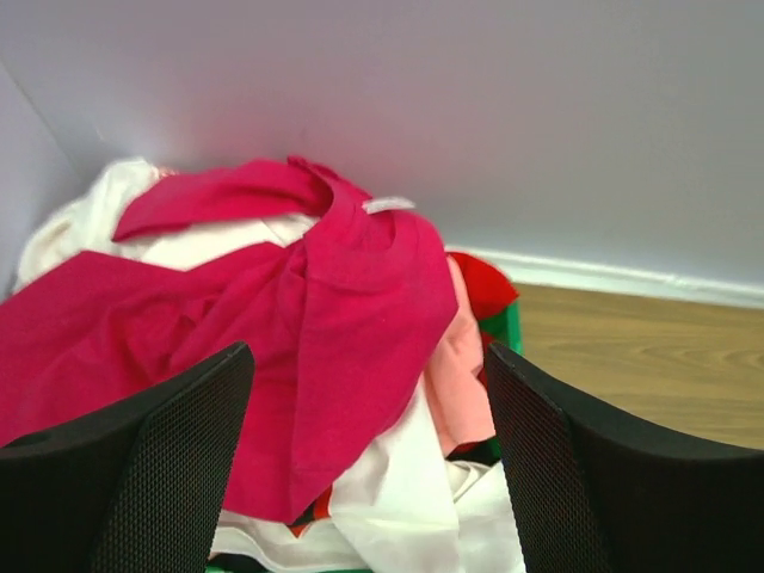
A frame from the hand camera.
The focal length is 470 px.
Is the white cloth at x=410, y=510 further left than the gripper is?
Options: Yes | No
No
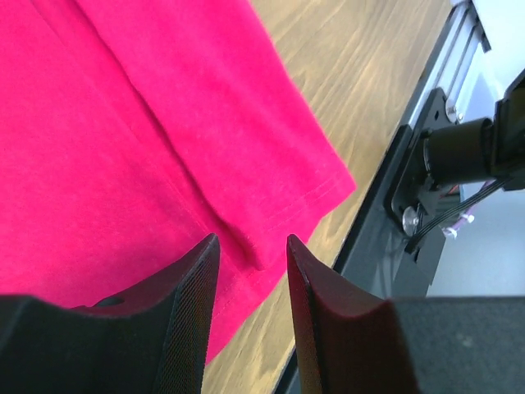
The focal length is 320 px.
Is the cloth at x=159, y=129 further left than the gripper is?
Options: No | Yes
Yes
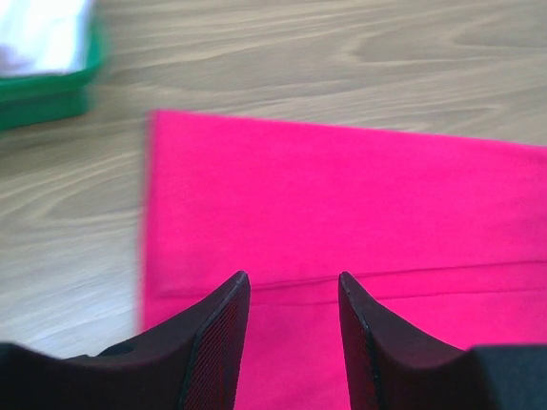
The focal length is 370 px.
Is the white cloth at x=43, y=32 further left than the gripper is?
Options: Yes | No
Yes
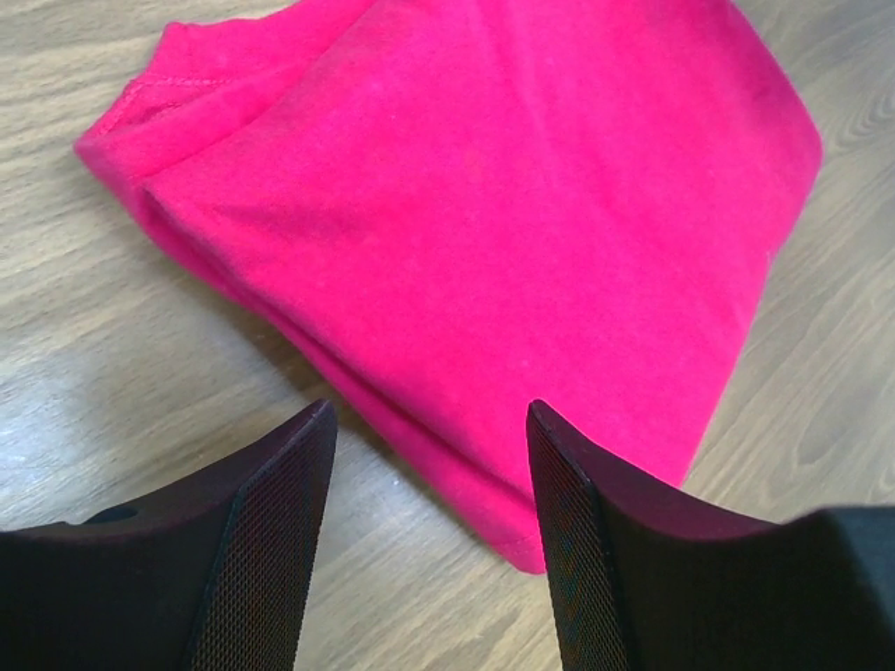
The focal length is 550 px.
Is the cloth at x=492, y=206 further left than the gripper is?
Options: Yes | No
No
